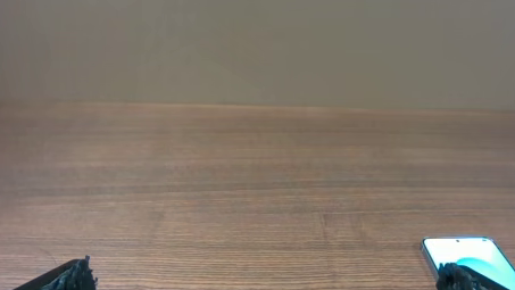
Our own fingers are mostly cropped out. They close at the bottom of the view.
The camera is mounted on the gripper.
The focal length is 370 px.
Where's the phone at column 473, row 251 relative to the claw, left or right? Right
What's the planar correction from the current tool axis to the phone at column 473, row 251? 7.3 inches to the right, then 6.3 inches down
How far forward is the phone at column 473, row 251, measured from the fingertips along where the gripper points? Approximately 7.5 inches
